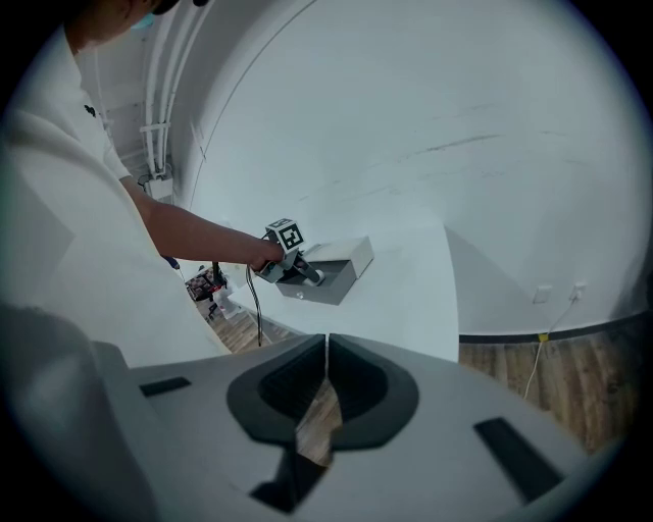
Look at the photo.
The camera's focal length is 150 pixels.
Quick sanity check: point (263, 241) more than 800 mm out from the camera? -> No.
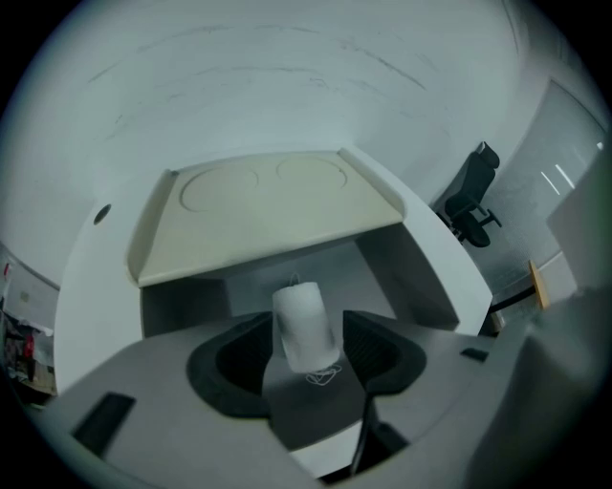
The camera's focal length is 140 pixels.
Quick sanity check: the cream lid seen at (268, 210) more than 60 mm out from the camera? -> Yes.
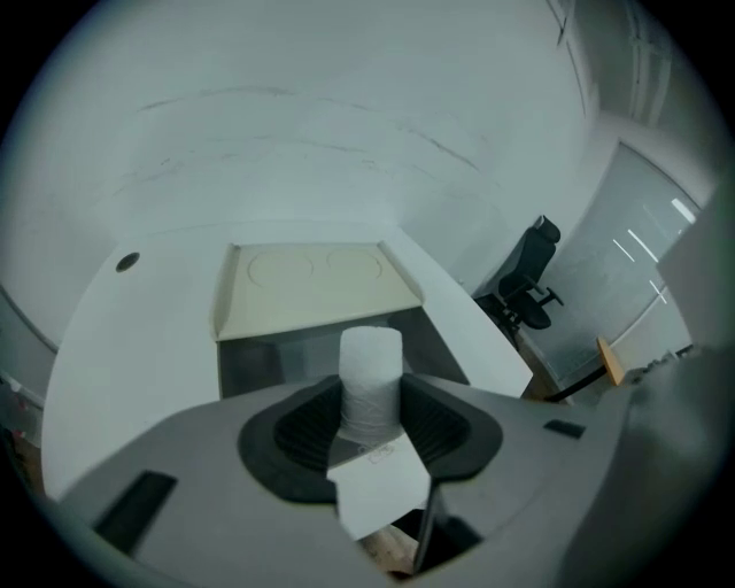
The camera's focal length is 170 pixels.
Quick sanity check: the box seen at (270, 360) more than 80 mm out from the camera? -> Yes.
